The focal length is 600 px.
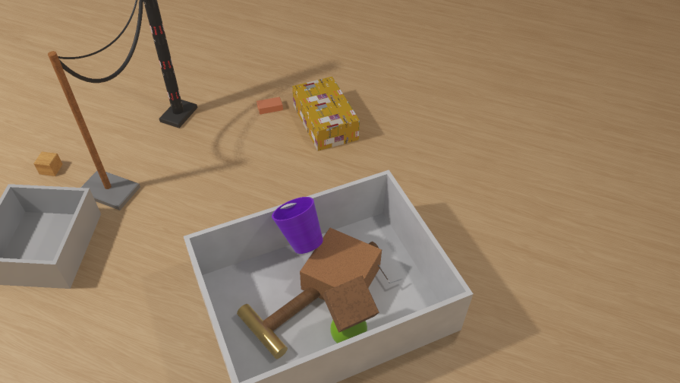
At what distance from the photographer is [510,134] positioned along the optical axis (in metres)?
1.389

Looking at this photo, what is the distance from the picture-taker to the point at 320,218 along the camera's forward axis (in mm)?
1150

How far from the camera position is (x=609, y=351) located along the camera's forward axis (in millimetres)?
1032

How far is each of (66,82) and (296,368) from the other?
0.629 meters

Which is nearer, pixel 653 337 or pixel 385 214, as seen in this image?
pixel 653 337

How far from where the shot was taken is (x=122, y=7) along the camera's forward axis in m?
1.722

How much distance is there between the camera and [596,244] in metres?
1.184

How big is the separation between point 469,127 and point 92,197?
2.755ft

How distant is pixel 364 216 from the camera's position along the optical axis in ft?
3.966

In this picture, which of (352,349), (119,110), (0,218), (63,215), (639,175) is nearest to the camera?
(352,349)

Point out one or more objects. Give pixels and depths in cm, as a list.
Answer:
- block [48, 163]: 126.1 cm
- box [325, 113]: 133.8 cm
- hammer [277, 319]: 103.5 cm
- bin [42, 233]: 118.1 cm

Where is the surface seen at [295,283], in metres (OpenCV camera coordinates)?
(-0.083, 0.170, 1.112)

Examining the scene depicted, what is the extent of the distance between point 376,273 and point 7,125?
93.4 centimetres

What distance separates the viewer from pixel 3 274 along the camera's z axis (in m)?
1.078

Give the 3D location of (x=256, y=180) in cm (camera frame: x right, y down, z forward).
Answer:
(-18.1, -2.4, 128.5)

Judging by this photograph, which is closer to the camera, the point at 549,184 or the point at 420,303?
the point at 420,303

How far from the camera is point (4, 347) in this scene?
1024 millimetres

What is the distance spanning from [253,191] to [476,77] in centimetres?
66.6
